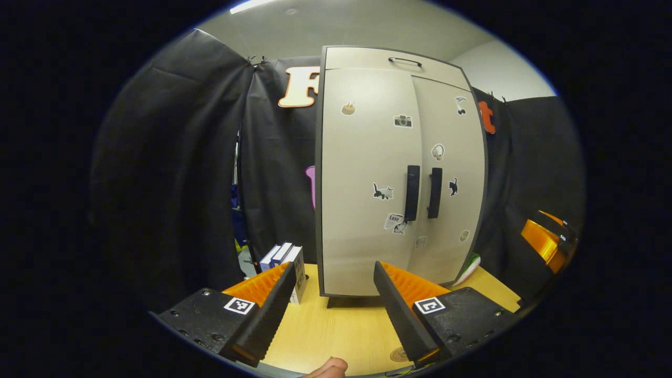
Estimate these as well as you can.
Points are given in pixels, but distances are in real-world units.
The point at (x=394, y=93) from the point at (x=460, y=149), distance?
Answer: 25 centimetres
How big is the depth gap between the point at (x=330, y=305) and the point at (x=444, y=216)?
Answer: 14 centimetres
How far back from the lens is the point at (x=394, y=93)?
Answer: 35 centimetres
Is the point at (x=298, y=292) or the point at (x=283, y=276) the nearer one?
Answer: The point at (x=283, y=276)
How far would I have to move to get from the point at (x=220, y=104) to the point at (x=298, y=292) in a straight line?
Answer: 94 centimetres
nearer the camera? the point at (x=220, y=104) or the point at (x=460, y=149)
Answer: The point at (x=460, y=149)
